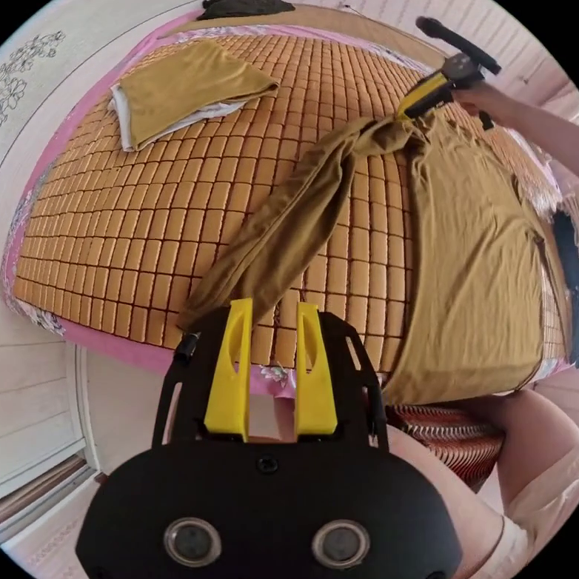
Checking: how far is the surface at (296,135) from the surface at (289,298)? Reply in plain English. Just about 26.8 centimetres.
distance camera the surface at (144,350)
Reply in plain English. Around 23.3 centimetres.
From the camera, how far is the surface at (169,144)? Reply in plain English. Somewhere near 27.0 centimetres.
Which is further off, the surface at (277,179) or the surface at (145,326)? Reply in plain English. the surface at (277,179)
